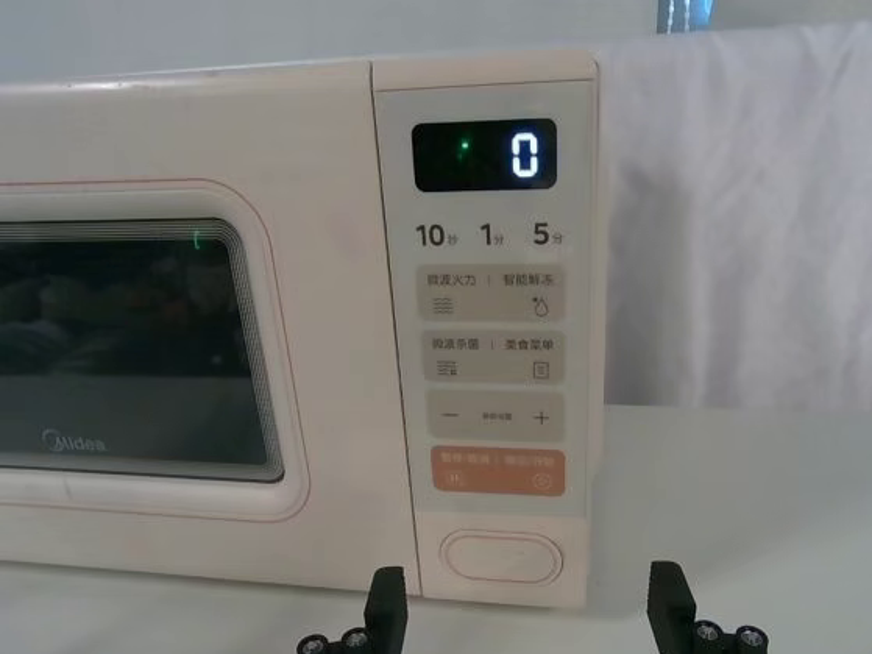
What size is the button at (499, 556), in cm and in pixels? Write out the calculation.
True span: about 5.7 cm
Edge pixels: (441, 553), (563, 561)
Span in pixels = sqrt((563 - 441)^2 + (561 - 553)^2) = 122 px
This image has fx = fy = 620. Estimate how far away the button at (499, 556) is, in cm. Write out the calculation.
Distance = focal length * true span / span in pixels = 620 * 5.7 / 122 = 29.0 cm
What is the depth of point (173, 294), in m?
0.269
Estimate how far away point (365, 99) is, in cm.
22.1
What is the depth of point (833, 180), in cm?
53.4
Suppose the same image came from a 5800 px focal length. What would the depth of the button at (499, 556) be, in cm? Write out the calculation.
Distance = focal length * true span / span in pixels = 5800 * 5.7 / 122 = 271.0 cm
